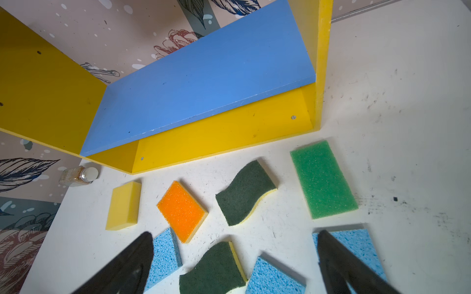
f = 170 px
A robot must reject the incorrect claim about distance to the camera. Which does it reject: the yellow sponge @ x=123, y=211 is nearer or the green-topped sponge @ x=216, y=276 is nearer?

the yellow sponge is nearer

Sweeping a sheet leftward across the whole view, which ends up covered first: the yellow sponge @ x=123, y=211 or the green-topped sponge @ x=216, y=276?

the green-topped sponge

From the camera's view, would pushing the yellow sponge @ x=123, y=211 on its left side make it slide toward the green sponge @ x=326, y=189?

yes

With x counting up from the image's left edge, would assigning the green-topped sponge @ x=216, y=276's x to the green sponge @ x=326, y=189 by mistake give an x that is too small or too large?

too small

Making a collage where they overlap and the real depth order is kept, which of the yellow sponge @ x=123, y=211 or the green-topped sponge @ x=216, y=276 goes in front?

the green-topped sponge

